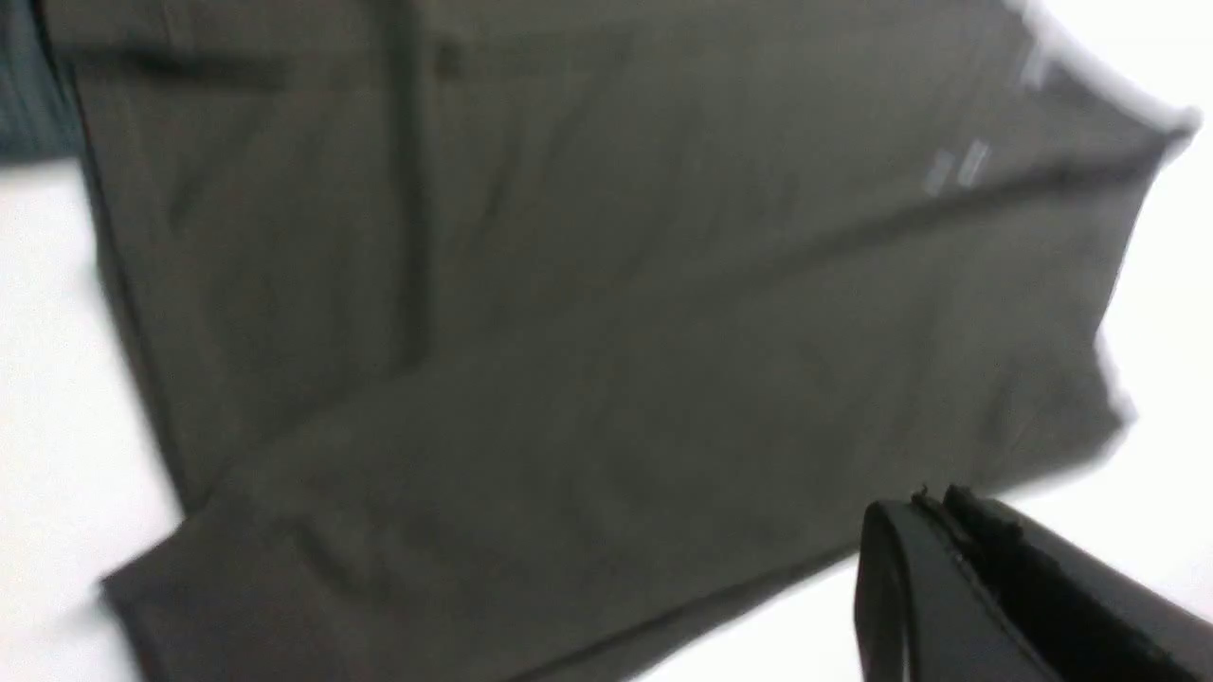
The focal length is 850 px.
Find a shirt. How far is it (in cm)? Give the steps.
Location: (569, 331)
Endpoints: (124, 341), (1098, 341)
Apparent size = 1098 - 124 = 974 px
Actual size ≈ 46.6 cm
Distance = focal length × actual size / apparent size = 850 × 46.6 / 974 = 40.7 cm
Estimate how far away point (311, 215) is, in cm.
39.0
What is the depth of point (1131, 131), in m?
0.587
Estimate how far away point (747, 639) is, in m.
0.331
